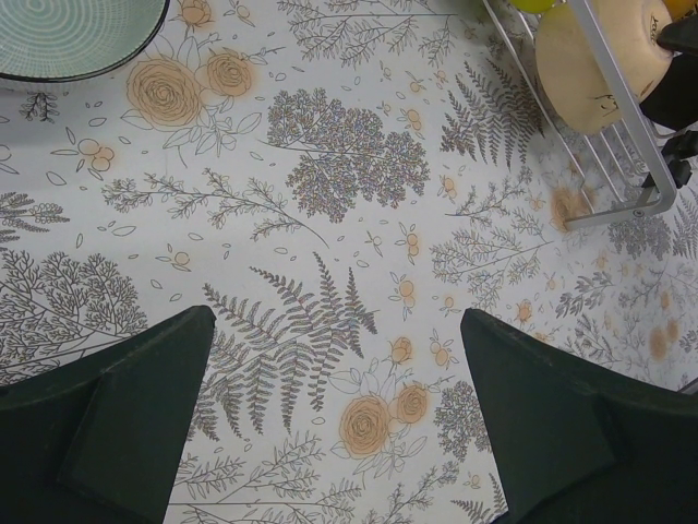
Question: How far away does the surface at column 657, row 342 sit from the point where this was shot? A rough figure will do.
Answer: 49 cm

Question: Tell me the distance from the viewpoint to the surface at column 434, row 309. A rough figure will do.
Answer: 32 cm

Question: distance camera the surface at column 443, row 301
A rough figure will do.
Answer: 33 cm

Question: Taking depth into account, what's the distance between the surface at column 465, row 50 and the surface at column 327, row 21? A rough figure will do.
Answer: 13 cm

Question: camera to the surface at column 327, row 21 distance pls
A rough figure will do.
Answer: 29 cm

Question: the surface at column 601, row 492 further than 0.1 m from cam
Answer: no

